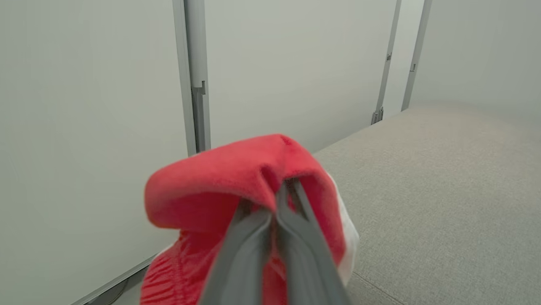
Could you check if the point at (209, 172) is closer to the camera than 0.05 metres?
No
Tell me how much more distant the point at (175, 47) is than the point at (81, 65). (in m)
0.122
Judging by depth only, is the point at (119, 108) nearer to the viewer than the point at (517, 220)?
No
The point at (132, 197) closer than 1.2 metres to the lens?
Yes
From the camera's point of view, is the point at (121, 149) more than 0.3 metres away?
Yes
